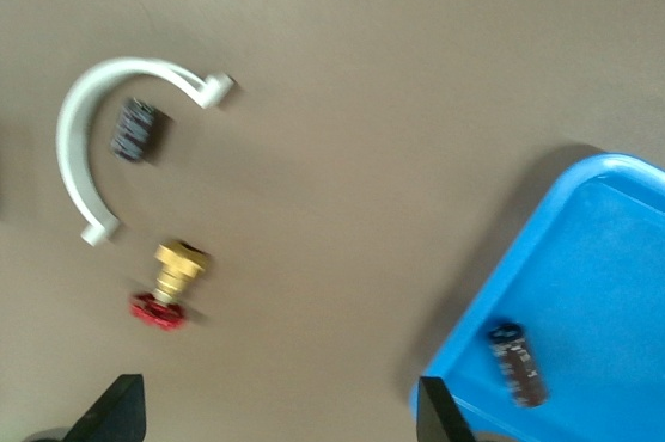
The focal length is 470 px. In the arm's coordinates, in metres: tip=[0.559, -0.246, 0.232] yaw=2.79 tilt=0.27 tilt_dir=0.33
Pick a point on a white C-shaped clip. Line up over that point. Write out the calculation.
White C-shaped clip: pixel (72, 147)
Going straight down, the gripper lands at: (355, 231)
Offset right in the image ≈ -0.250 m
Offset up in the image ≈ 0.071 m
Image right, in the arm's axes = (cos(yaw), sin(yaw)) = (cos(2.79), sin(2.79)) = (-0.939, 0.344)
Image up, in the arm's axes = (-sin(yaw), cos(yaw)) = (-0.344, -0.939)
Move = offset right × image right + offset up × image up = -0.250 × (-0.939, 0.344) + 0.071 × (-0.344, -0.939) = (0.210, -0.153) m
Goal = tip + move = (0.559, -0.246) + (0.210, -0.153) = (0.769, -0.399) m
Distance to move = √(0.210² + (-0.153)²) = 0.260 m
Already lined up (within 0.02 m)? 0.260 ≥ 0.02, so no
